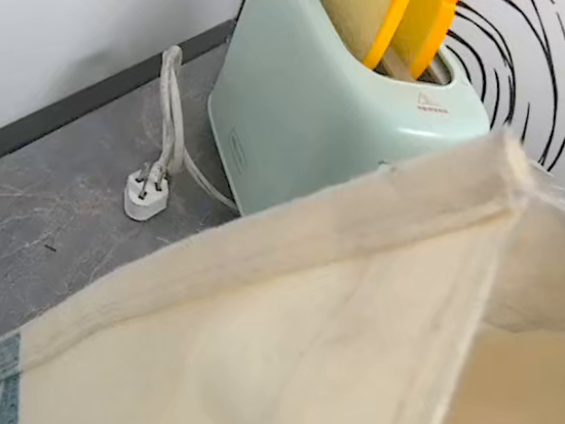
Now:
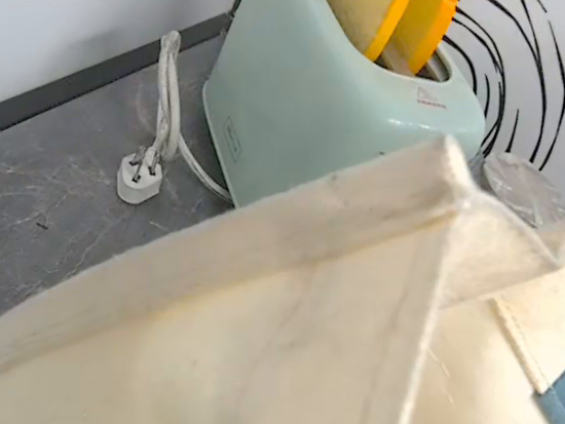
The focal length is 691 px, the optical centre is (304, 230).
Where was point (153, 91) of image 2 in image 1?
[157, 106]
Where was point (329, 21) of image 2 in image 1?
[327, 30]
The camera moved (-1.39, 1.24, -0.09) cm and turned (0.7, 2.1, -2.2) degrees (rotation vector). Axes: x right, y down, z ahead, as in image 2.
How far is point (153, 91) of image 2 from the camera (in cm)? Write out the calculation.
In image 1: (157, 106)
Lens distortion: small, but non-square pixels can throw off triangulation
Estimated depth ~ 60.0 cm
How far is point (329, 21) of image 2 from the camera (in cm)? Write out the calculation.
In image 1: (327, 30)
Lens distortion: small, but non-square pixels can throw off triangulation
Estimated depth ~ 45.8 cm
